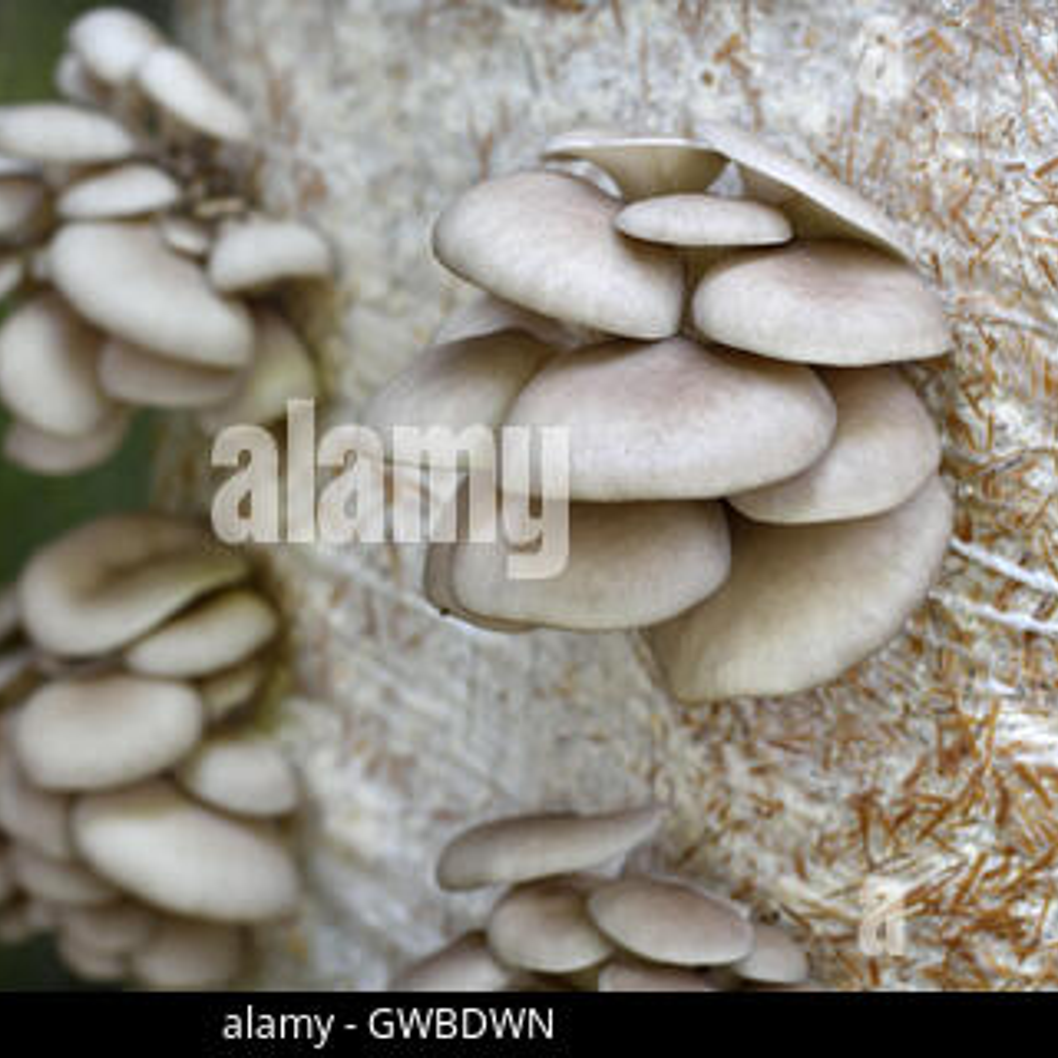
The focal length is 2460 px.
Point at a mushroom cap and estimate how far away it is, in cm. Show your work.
Position in the image: (676, 418)
Edge pixels: (510, 411), (831, 424)
Apparent size = sqrt((831 - 510)**2 + (424 - 411)**2) = 321 px
Physical size ~ 7.1 cm
Distance = focal length * physical size / apparent size = 2460 * 7.1 / 321 = 54.4 cm
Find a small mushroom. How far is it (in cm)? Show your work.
Position in the image: (560, 256)
Edge pixels: (447, 209), (682, 302)
Apparent size = sqrt((682 - 447)**2 + (302 - 209)**2) = 253 px
Physical size ~ 5.7 cm
Distance = focal length * physical size / apparent size = 2460 * 5.7 / 253 = 55.4 cm
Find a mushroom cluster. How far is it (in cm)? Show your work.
Position in the image: (695, 405)
Edge pixels: (550, 147), (854, 662)
Apparent size = sqrt((854 - 550)**2 + (662 - 147)**2) = 598 px
Physical size ~ 13.8 cm
Distance = focal length * physical size / apparent size = 2460 * 13.8 / 598 = 56.8 cm
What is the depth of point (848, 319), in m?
0.553
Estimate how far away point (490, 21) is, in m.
0.701
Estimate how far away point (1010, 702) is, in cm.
60.7
